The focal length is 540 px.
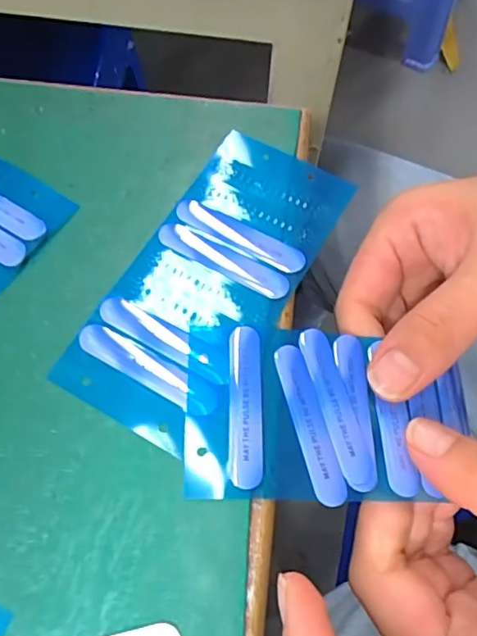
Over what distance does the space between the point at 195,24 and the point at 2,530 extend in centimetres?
28.0

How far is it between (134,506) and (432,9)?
1.515 meters

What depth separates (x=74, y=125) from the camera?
8.64 inches

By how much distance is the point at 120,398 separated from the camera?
0.169 meters

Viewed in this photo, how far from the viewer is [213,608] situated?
0.144m

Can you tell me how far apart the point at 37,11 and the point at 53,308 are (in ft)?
0.749

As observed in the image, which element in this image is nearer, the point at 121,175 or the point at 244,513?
the point at 244,513

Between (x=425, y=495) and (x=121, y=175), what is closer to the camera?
(x=425, y=495)

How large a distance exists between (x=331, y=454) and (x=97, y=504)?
71 millimetres

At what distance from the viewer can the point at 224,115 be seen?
8.66 inches

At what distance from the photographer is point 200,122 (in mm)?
218

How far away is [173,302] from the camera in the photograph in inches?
7.34

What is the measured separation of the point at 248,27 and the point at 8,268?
20.7 cm

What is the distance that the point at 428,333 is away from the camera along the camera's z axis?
16.6 cm

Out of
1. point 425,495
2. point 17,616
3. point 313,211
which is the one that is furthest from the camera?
point 313,211

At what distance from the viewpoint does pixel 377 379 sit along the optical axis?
172mm

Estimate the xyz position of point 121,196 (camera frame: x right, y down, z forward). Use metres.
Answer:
(-0.044, -0.046, 0.204)

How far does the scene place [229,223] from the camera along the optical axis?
7.84 inches

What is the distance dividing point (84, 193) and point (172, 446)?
102 millimetres

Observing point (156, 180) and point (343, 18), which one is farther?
point (343, 18)

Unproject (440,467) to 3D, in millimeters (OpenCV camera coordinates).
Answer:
(58, 43, 156)

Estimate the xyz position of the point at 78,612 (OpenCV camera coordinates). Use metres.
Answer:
(-0.043, 0.080, 0.144)

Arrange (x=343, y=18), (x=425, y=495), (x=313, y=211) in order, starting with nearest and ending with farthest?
(x=425, y=495) → (x=313, y=211) → (x=343, y=18)
